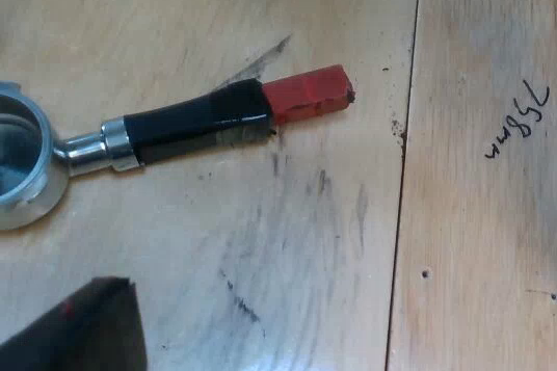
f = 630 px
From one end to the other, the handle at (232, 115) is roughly three inches.
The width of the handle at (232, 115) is one inch.
